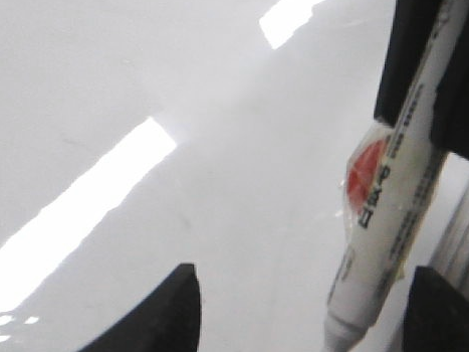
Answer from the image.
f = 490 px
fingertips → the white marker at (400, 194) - 1.4 inches
